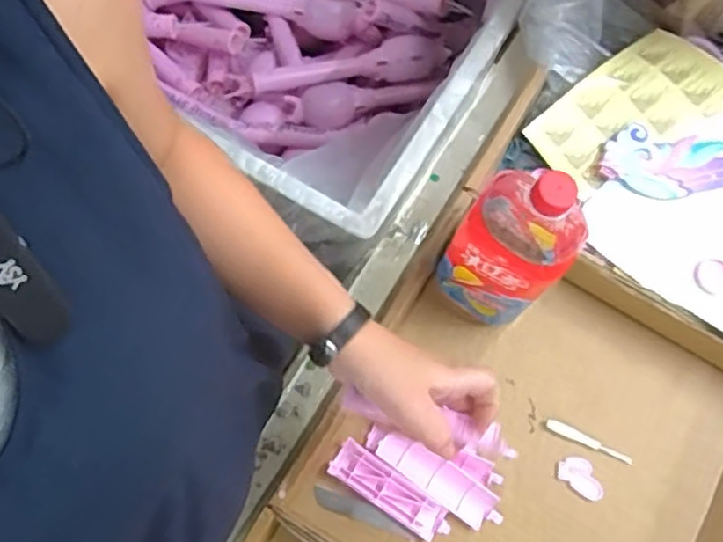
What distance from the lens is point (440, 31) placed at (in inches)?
41.71

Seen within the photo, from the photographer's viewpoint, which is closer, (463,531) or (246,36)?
(463,531)

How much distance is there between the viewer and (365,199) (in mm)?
682

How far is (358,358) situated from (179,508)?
0.494ft

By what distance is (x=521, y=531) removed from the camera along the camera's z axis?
2.006 ft

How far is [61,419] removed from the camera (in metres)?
0.24

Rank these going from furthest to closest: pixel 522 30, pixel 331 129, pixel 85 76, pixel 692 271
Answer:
pixel 331 129 > pixel 522 30 > pixel 692 271 > pixel 85 76

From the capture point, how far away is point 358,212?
2.225ft

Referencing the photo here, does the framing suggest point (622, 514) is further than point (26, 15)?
Yes

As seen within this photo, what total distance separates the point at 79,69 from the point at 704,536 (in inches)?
25.16

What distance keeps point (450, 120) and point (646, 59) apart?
214mm

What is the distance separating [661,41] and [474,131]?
0.22m

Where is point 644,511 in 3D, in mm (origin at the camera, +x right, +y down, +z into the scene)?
(257, 219, 625)

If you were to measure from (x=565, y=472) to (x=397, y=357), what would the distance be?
27.9cm

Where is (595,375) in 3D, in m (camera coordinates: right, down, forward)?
(0.226, 0.101, 0.662)

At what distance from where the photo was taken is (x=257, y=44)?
1105 mm

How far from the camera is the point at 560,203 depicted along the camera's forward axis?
1.576 feet

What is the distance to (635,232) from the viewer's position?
681 millimetres

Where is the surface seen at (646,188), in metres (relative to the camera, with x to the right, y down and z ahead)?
(0.290, -0.084, 0.697)

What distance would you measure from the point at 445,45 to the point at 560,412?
63.6cm

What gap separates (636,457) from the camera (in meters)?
0.64

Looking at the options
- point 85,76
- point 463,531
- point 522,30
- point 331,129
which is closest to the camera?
point 85,76

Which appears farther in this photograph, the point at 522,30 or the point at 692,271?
the point at 522,30
